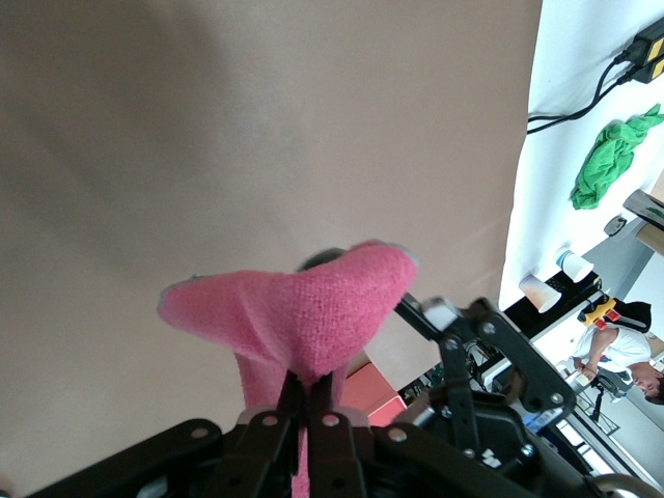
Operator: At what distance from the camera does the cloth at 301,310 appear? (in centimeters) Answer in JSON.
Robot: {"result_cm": 14.2}
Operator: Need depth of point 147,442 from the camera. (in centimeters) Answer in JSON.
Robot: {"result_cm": 10.6}
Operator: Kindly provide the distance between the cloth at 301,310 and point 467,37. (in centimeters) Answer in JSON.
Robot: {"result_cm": 44.9}
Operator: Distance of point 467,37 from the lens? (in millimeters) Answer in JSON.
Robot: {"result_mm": 462}
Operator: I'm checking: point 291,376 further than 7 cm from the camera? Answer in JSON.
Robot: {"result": true}
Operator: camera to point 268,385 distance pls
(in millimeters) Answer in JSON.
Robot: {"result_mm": 167}
